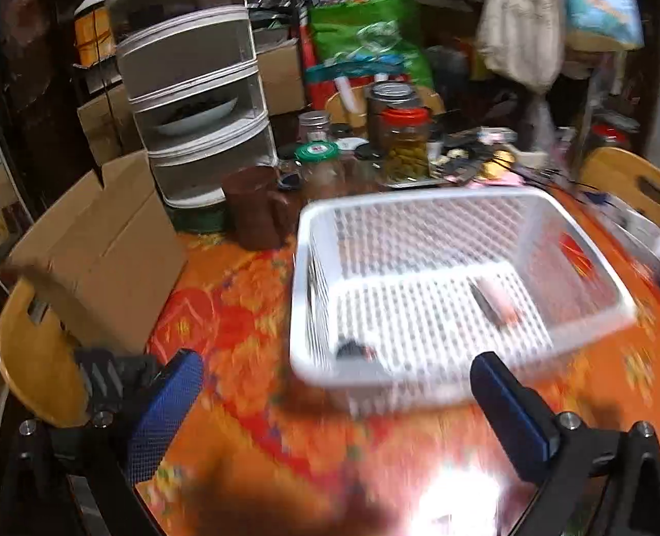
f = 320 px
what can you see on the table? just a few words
plastic basket, cardboard box, jars, mug, drawer unit
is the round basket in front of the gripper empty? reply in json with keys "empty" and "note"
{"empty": false, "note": "the basket is rectangular, not round, and it has a couple of small items in it"}
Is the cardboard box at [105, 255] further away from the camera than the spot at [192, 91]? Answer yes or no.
No
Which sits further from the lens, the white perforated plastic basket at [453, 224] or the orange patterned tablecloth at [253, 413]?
white perforated plastic basket
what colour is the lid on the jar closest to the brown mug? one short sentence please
The lid is green.
